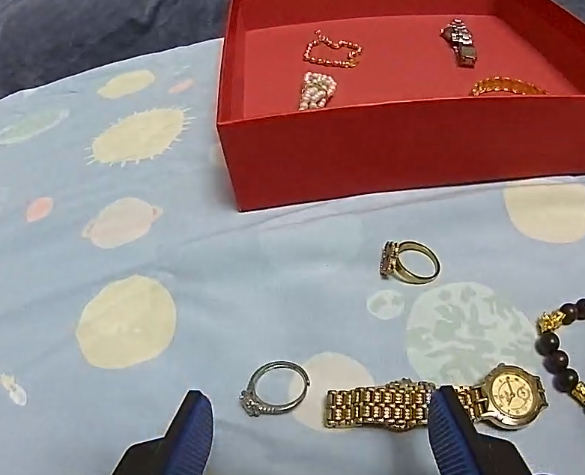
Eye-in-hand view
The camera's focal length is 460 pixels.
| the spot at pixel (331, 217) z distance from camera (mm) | 207 |
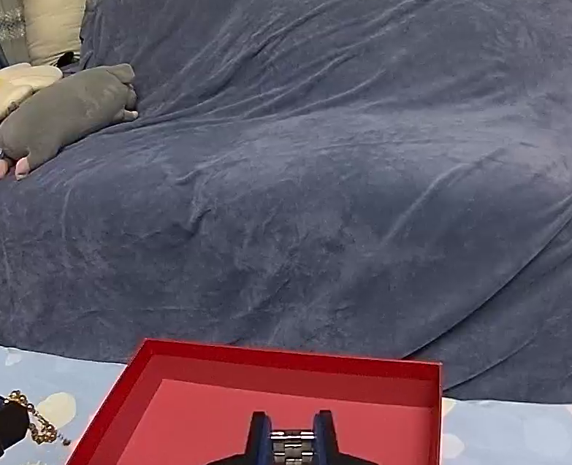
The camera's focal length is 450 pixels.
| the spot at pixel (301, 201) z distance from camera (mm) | 776 |
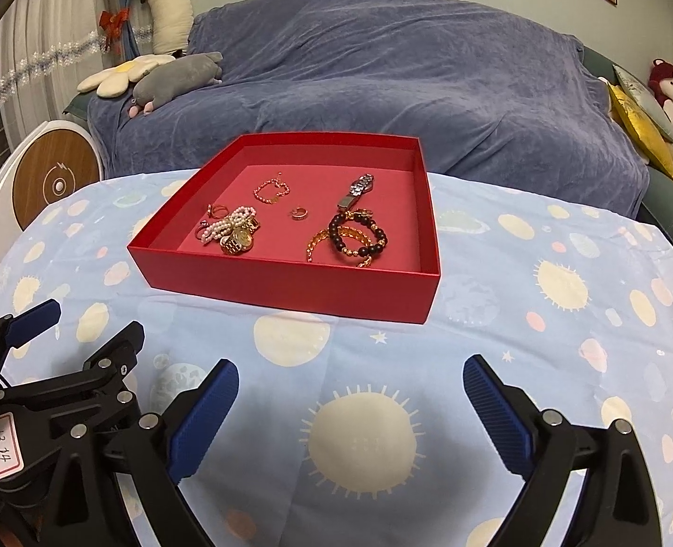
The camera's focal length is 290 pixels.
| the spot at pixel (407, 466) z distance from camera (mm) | 130 |
